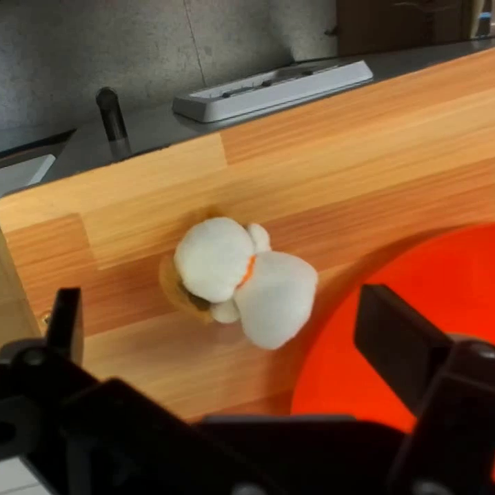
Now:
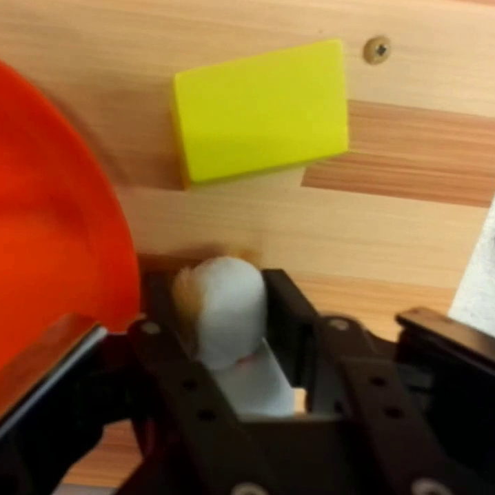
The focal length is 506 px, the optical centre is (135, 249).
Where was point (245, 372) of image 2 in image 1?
out of view
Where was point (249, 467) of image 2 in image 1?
on the gripper
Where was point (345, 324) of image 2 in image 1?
on the gripper
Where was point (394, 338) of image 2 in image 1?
out of view
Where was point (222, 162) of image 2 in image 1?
out of view
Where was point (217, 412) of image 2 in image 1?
on the gripper
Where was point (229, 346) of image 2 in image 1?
out of view
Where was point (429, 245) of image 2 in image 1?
out of view
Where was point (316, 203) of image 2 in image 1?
out of view
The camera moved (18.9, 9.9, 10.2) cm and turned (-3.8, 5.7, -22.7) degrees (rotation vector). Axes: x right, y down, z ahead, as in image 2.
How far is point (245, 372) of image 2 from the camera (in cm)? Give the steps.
Match in image 1: out of view, so can't triangulate
Depth ~ 15.0 cm
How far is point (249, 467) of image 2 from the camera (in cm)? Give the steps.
Match in image 1: it moves with the camera, so can't triangulate
Depth ~ 7.3 cm
